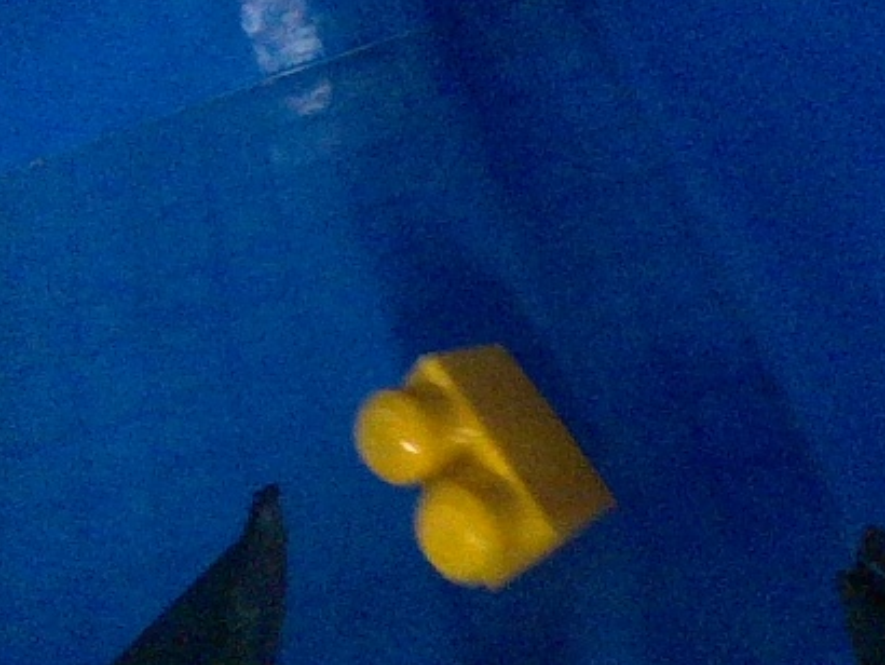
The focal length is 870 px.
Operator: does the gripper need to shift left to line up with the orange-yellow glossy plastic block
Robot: yep
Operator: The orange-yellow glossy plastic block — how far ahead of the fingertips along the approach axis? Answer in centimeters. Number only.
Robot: 15.1
